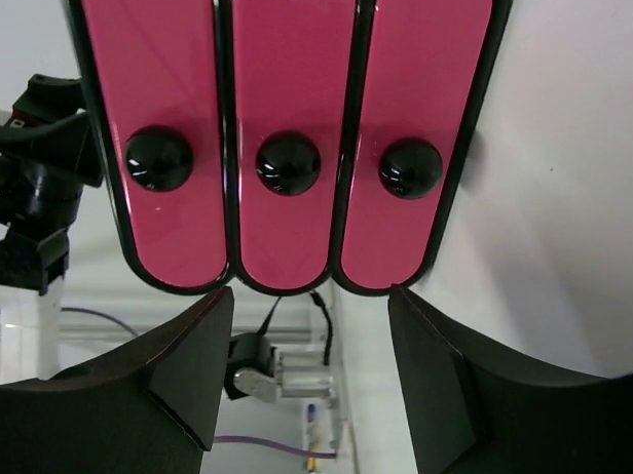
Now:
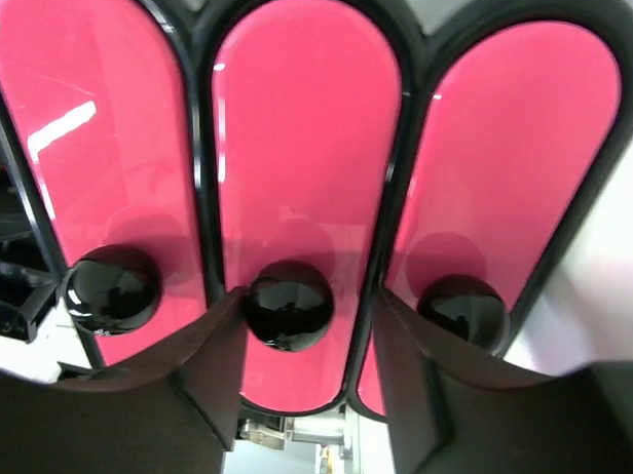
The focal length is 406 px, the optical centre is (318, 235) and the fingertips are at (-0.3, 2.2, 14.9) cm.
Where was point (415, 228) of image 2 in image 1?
[372, 106]
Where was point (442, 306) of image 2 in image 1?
[396, 157]
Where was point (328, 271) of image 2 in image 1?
[314, 138]
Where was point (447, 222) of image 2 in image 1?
[393, 100]
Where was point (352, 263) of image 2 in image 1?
[331, 133]
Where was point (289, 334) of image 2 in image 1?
[288, 178]
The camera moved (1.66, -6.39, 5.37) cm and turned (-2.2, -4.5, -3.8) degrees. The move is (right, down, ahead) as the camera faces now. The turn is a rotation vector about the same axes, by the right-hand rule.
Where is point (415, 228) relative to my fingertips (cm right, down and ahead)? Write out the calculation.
In image 1: (372, 106)
Lens distortion: small
With the camera's turn undone = (372, 106) rotated by (2.2, 4.5, 3.8) degrees = (415, 92)
Parallax in y = 92 - 228 = -136 px
Pixels from centre = 92 - 235 = -143 px
Depth = (focal length × move down - pixels from centre × move ahead) / parallax = (406 × (-6.39) - (-143) × 5.37) / (-136) = (-2594.34 - (-767.91)) / (-136) = -1826.43 / (-136) = 13.4 cm
Right of the camera = (x - centre x) × depth / focal length = (415 - 318) × 13.4 / 406 = 3.2 cm
Down from the camera = (y - centre y) × depth / focal length = (228 - 235) × 13.4 / 406 = -0.2 cm
From the fingertips = (right, down, depth) - fingertips = (3.2, -0.2, 13.4) - (-0.3, 2.2, 14.9) = (3.5, -2.4, -1.5) cm
Is that point where the fingertips would close? no
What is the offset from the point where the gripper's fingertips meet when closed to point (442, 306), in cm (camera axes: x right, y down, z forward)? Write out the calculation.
In image 1: (396, 157)
Lens distortion: small
With the camera's turn undone = (396, 157) rotated by (2.2, 4.5, 3.8) degrees = (436, 146)
Parallax in y = 146 - 306 = -160 px
Pixels from centre = 146 - 235 = -89 px
Depth = (focal length × move down - pixels from centre × move ahead) / parallax = (406 × (-6.39) - (-89) × 5.37) / (-160) = (-2594.34 - (-477.93)) / (-160) = -2116.41 / (-160) = 13.2 cm
Right of the camera = (x - centre x) × depth / focal length = (442 - 318) × 13.2 / 406 = 4.0 cm
Down from the camera = (y - centre y) × depth / focal length = (306 - 235) × 13.2 / 406 = 2.3 cm
From the fingertips = (right, down, depth) - fingertips = (4.0, 2.3, 13.2) - (-0.3, 2.2, 14.9) = (4.3, 0.1, -1.7) cm
Is that point where the fingertips would close? maybe
